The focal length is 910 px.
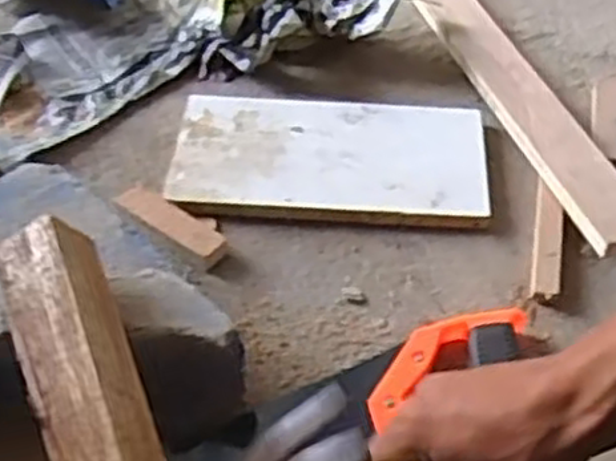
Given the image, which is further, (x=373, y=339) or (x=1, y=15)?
(x=1, y=15)

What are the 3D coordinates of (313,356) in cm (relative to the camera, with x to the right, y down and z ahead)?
(0.5, 9.4, 67.8)

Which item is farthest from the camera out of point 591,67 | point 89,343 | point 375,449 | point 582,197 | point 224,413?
point 591,67

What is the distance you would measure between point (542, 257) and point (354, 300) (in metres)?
0.156

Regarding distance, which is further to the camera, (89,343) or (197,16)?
(197,16)

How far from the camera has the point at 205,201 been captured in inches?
30.05

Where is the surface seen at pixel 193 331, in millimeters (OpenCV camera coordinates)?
(-74, 66, 605)

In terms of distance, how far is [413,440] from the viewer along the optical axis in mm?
404

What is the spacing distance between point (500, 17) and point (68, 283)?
0.598 metres

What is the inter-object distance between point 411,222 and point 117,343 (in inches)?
11.55

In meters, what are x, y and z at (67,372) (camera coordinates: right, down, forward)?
(-0.134, 0.080, 0.525)

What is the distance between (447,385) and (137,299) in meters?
0.274

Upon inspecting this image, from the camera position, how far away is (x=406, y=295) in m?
0.716

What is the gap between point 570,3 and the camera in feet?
3.193

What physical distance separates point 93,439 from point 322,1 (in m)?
0.537

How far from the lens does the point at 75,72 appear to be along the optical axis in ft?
2.922

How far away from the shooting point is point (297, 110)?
837 mm

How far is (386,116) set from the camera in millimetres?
836

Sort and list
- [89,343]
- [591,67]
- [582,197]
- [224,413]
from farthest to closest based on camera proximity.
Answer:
[591,67], [582,197], [224,413], [89,343]

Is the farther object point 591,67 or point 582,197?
point 591,67

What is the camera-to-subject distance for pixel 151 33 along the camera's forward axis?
36.56 inches

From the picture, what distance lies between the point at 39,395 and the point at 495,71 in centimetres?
51.7

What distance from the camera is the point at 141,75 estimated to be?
88.8 centimetres
